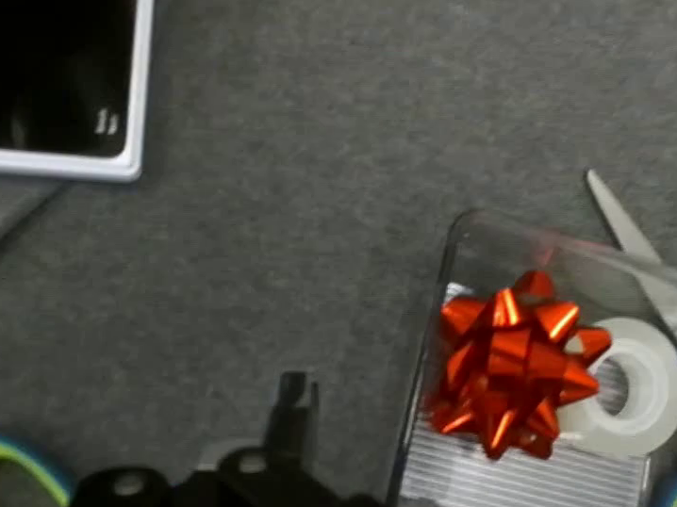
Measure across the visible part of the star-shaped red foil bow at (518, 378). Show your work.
True span ~ 6.8 cm
Opposite edges: (508, 449), (534, 270)
Apparent span = sqrt((534 - 508)**2 + (449 - 270)**2) = 181 px
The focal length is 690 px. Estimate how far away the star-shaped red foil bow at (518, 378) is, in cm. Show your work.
Distance = focal length * true span / apparent span = 690 * 6.8 / 181 = 25.9 cm
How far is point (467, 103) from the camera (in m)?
0.291
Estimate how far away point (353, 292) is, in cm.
27.0
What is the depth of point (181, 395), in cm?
25.3
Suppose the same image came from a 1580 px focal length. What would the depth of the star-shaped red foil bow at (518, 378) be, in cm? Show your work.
Distance = focal length * true span / apparent span = 1580 * 6.8 / 181 = 59.4 cm
